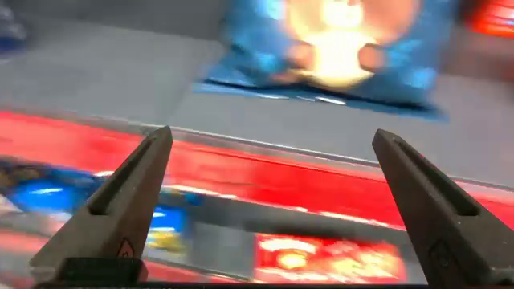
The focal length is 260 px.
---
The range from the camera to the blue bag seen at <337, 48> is 6.6 inches.
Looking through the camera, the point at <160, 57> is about 9.8 inches away.
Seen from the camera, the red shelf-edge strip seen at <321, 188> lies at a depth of 7.6 inches.
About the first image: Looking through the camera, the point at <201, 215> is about 20.6 inches away.
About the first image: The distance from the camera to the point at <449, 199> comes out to 3.2 inches.
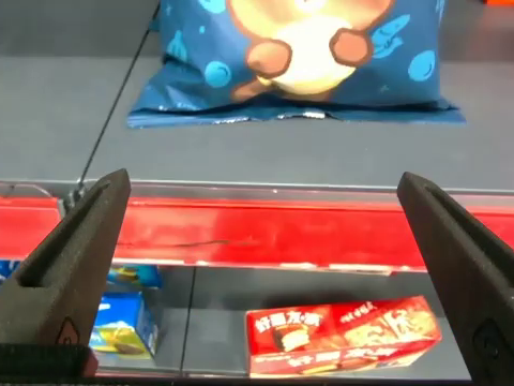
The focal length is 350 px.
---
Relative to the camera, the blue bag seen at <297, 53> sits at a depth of 6.8 inches.
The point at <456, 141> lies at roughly 8.1 inches from the camera.
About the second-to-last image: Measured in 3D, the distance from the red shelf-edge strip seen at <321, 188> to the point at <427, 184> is 4.3 inches.
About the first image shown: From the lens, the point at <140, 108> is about 8.2 inches away.
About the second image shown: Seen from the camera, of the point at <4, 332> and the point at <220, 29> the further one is the point at <220, 29>.
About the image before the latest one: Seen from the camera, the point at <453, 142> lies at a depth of 7.7 inches.
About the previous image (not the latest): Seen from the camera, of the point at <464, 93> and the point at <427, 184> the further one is the point at <464, 93>.
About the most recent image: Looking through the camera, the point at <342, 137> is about 8.1 inches away.
